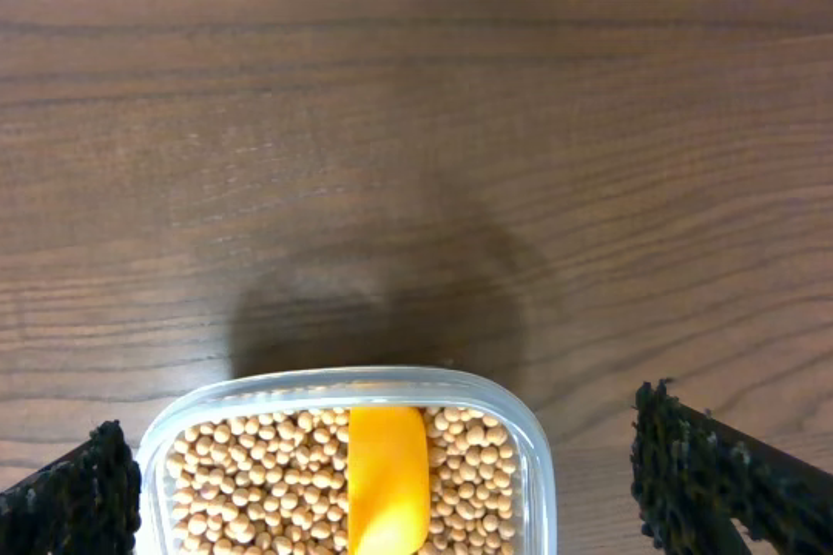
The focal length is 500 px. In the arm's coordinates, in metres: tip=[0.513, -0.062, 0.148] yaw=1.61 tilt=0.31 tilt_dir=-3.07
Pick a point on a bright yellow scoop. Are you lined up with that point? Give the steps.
Bright yellow scoop: pixel (389, 447)
Spot straight below the gripper: (370, 309)
Offset right in the image ≈ 0.007 m
Offset up in the image ≈ -0.040 m
Image right, in the arm's axes = (cos(yaw), sin(yaw)) = (cos(1.61), sin(1.61)) = (-0.039, 0.999)
Image up, in the arm's axes = (-sin(yaw), cos(yaw)) = (-0.999, -0.039)
Move = offset right * image right + offset up * image up = 0.007 * (-0.039, 0.999) + (-0.040) * (-0.999, -0.039) = (0.040, 0.009) m
New position = tip + move = (0.513, -0.062) + (0.040, 0.009) = (0.553, -0.053) m
Length of the move = sqrt(0.040^2 + 0.009^2) = 0.041 m
Lined up (within 0.02 m)? 0.041 >= 0.02, so no
